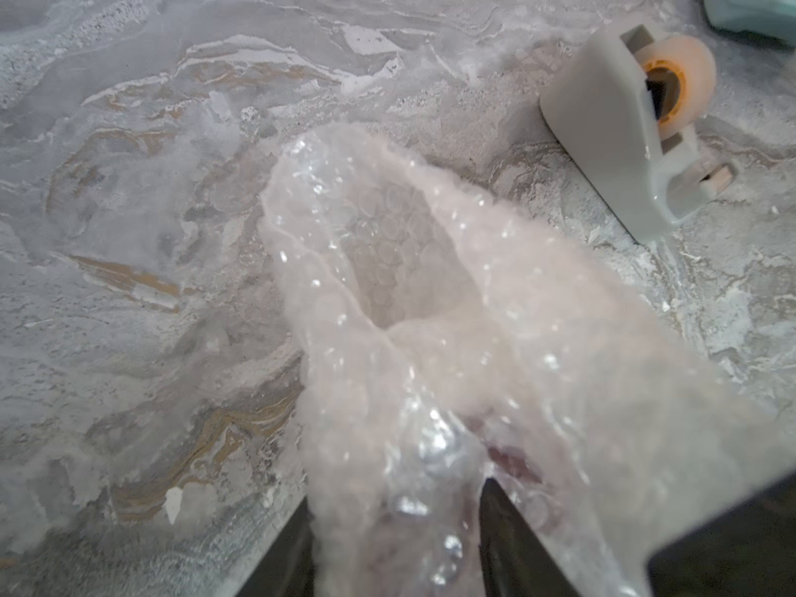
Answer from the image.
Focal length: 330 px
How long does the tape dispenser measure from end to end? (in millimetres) 107mm
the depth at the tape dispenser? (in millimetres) 192mm
